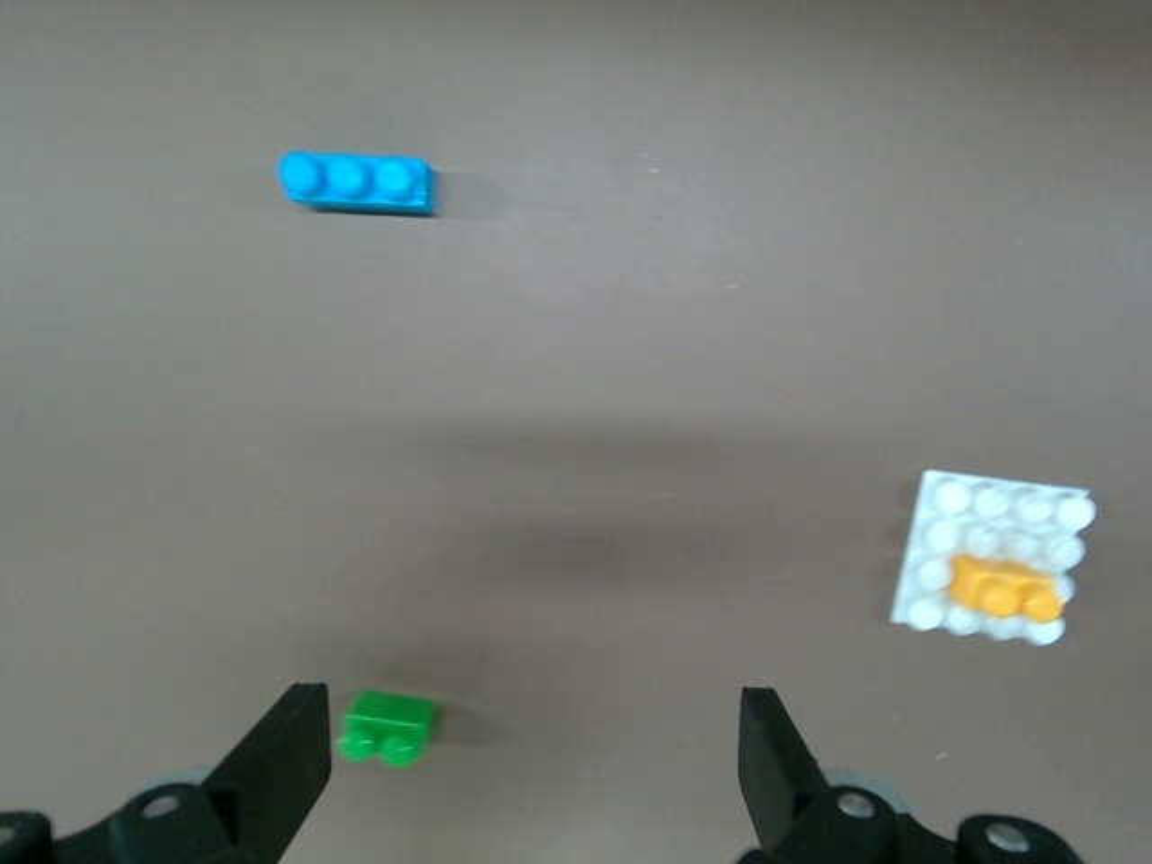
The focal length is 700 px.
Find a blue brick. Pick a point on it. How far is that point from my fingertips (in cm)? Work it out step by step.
Where the fingertips would meet: at (537, 703), depth: about 16.4 cm
Blue brick: at (326, 180), depth: about 47.1 cm
Ahead = object depth - fingertip depth = 47.1 - 16.4 = 30.7 cm
Right of the fingertips: about -16.3 cm
Down from the fingertips: about -23.8 cm
Distance = sqrt(ahead^2 + right^2 + down^2) = sqrt(30.7^2 + (-16.3)^2 + (-23.8)^2) = 42.1 cm
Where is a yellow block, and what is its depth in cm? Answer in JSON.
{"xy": [1001, 589], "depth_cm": 50.1}
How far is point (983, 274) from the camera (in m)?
0.51
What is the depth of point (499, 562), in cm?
56.3
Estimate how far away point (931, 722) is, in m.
0.58
